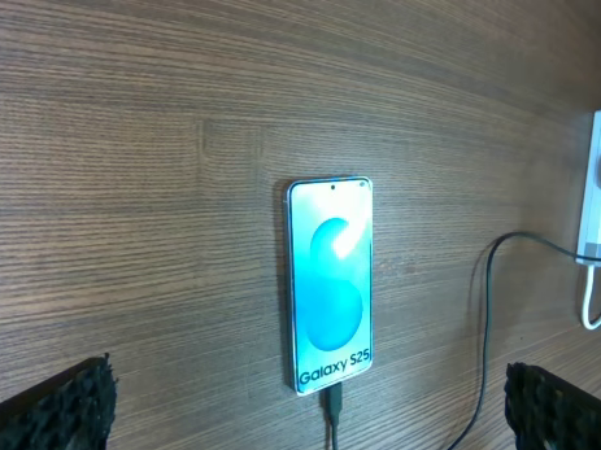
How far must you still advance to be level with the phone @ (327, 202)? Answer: That'd be 0.186 meters.
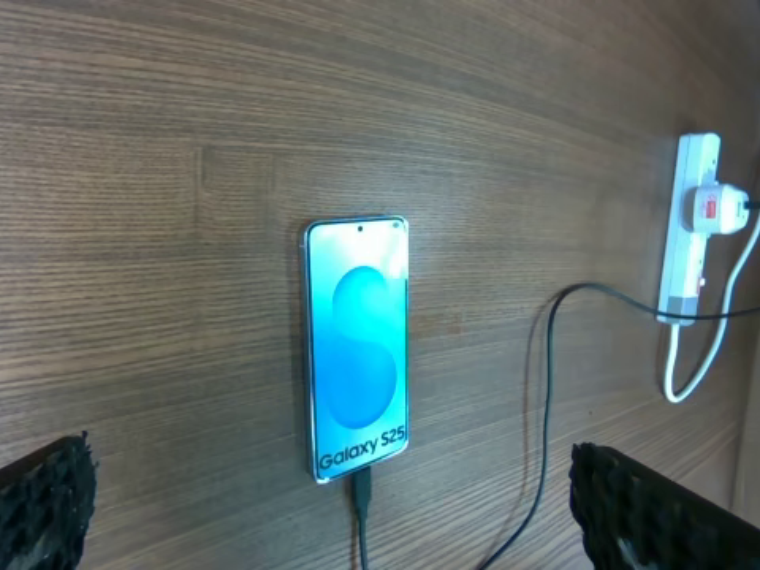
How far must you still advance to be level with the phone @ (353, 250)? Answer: That'd be 0.186 meters.
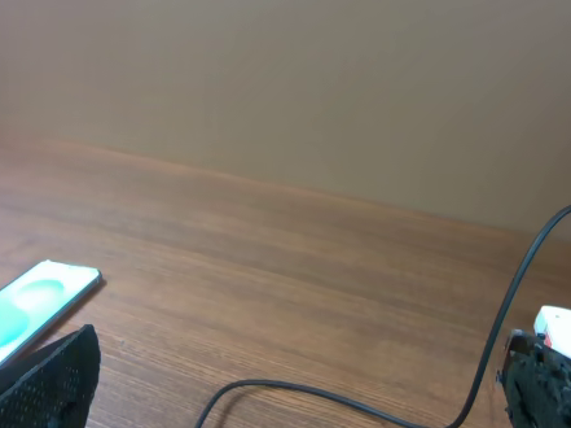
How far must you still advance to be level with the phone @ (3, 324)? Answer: That'd be 0.185 meters.
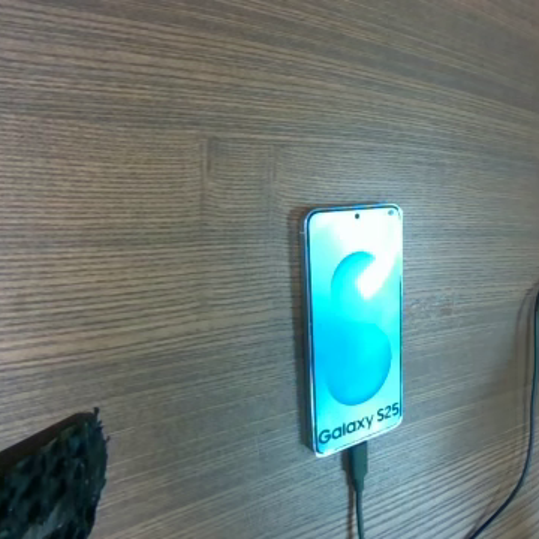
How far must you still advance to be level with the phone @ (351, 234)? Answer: That'd be 0.186 meters.
